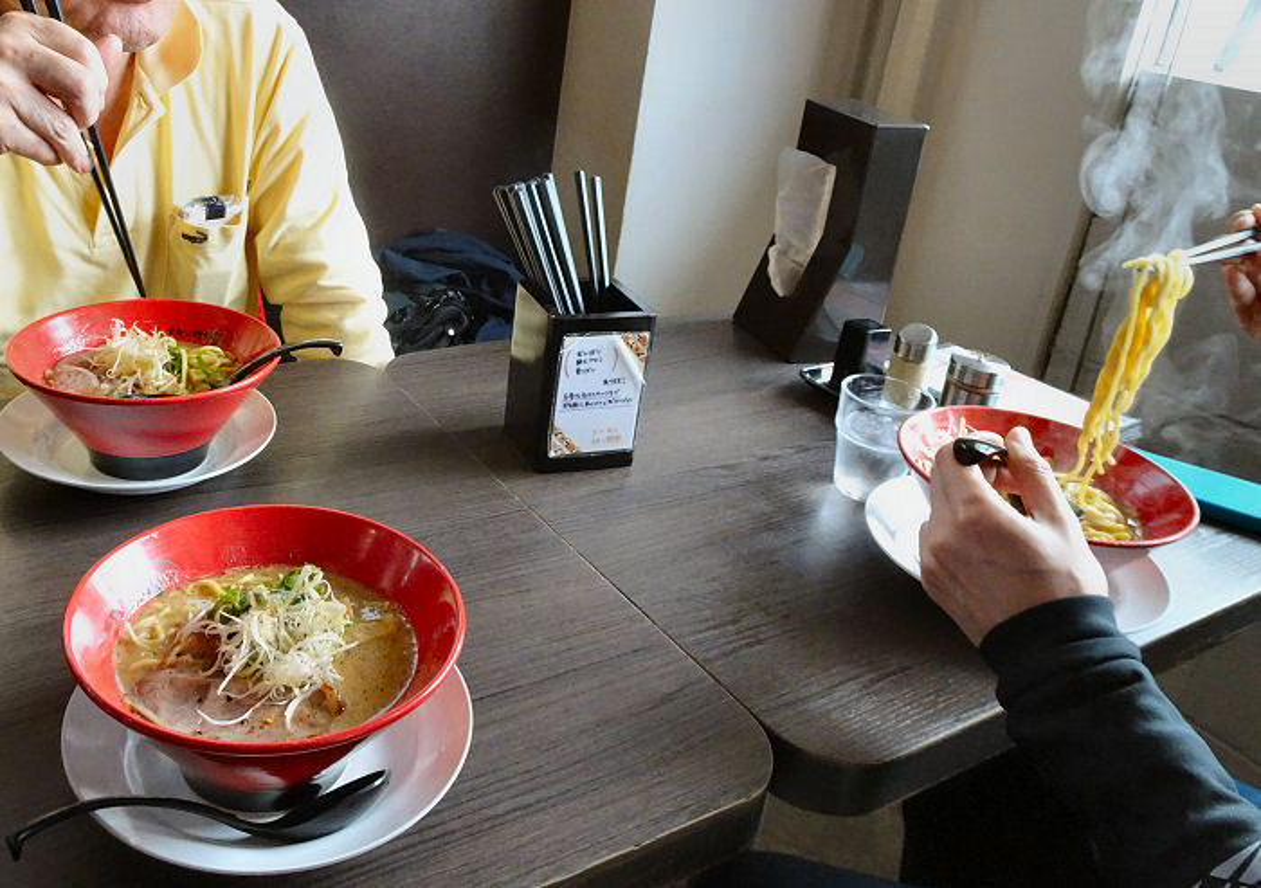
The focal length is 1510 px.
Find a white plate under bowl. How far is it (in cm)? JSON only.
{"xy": [238, 852], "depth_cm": 71.1}
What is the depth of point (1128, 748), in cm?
82.2
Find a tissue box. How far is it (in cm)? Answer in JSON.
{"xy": [845, 231], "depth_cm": 135.4}
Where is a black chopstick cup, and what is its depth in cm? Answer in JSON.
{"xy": [579, 379], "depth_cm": 106.3}
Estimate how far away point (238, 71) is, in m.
1.368
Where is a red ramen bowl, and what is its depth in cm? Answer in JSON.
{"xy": [260, 548], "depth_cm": 82.0}
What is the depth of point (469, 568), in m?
0.944
